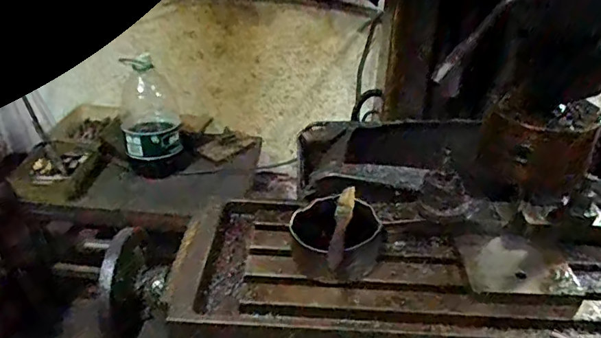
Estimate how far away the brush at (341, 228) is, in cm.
60.5
